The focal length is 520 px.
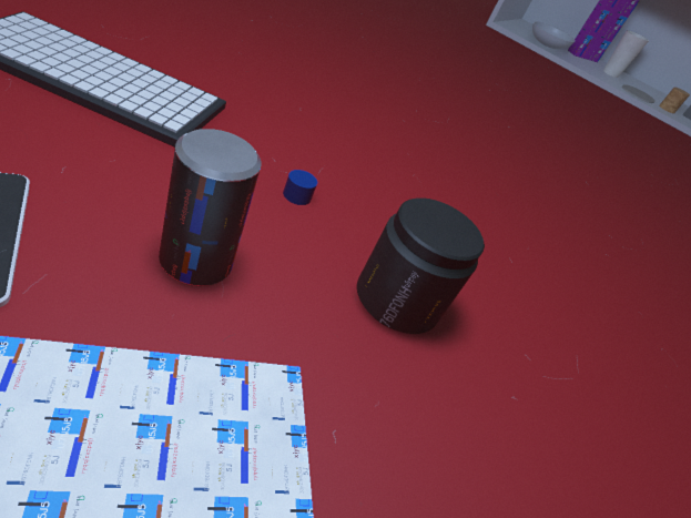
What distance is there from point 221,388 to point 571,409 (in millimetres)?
327

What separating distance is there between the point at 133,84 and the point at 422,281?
0.438 metres

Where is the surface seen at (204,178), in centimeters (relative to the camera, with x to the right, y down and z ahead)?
(-10.2, -5.9, 36.8)

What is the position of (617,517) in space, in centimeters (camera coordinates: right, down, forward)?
(21.4, 20.5, 42.7)

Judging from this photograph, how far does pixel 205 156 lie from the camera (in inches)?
14.84

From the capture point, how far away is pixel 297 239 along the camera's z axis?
1.773 feet

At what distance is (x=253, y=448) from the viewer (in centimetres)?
35.8

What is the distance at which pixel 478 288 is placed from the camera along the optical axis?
58.6 cm

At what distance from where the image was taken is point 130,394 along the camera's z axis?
0.354 meters

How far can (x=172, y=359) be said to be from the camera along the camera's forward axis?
0.385 metres

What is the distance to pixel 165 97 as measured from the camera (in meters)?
0.623

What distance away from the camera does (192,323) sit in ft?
1.365

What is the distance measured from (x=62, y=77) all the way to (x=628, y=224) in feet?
2.731

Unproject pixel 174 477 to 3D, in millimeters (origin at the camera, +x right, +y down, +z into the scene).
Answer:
(-109, 139, 325)

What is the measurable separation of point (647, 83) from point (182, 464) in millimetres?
1745

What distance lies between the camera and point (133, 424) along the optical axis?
1.114 feet
